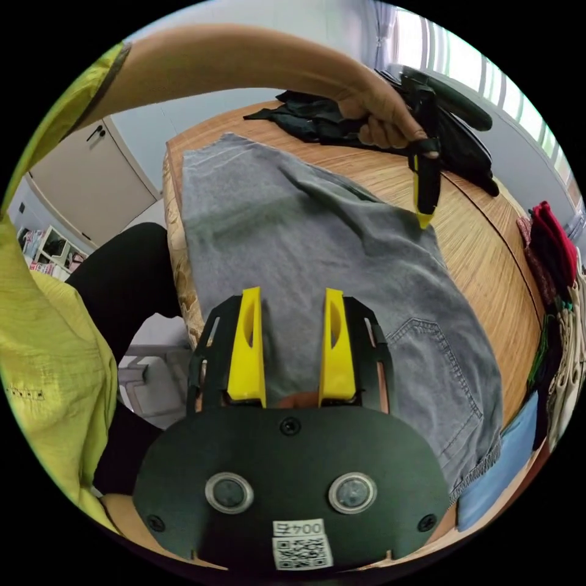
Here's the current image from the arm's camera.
The point at (354, 267) lies at roughly 20.1 cm from the camera.
From the lens, the point at (202, 281) is about 20.2 cm away.
The distance between the camera and the point at (432, 276) comes out to 17.5 cm.
